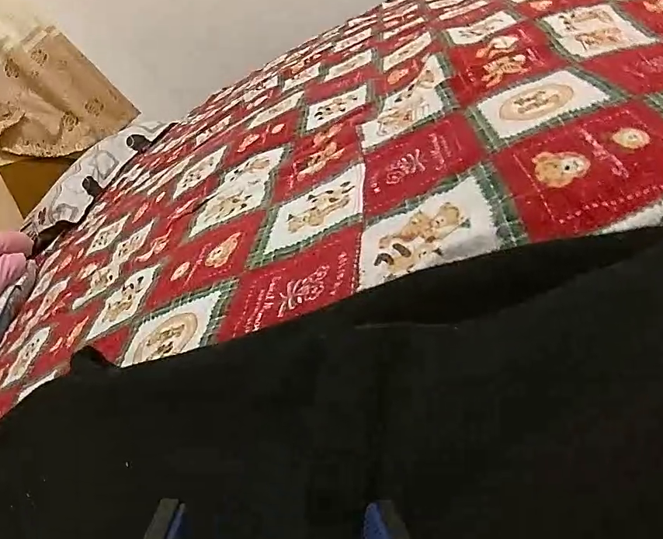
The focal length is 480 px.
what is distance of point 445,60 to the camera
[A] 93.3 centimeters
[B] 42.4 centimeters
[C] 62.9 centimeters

B

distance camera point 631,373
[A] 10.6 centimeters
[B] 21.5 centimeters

A

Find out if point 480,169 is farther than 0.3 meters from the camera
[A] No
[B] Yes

A

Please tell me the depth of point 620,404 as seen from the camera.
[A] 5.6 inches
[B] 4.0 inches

B

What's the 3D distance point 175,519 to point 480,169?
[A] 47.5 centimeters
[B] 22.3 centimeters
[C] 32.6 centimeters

B

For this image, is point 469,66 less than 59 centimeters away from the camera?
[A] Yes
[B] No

A

